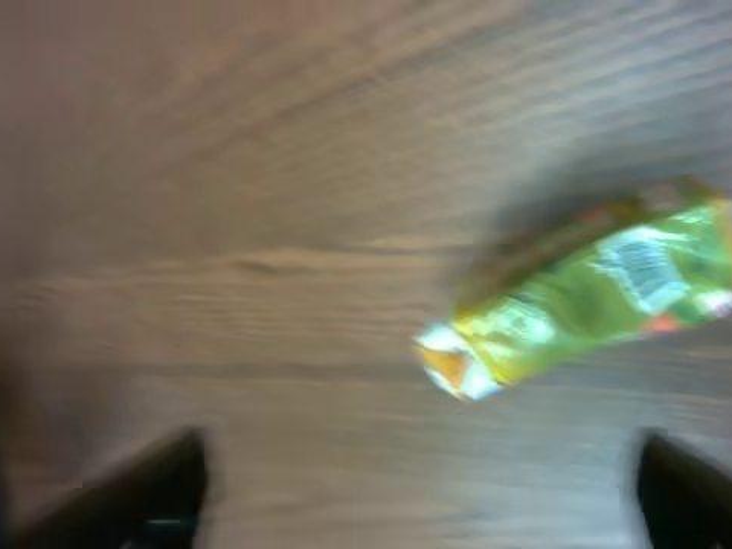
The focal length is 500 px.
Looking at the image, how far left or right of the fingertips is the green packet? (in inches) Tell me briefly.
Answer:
3.0 inches to the right, more or less.
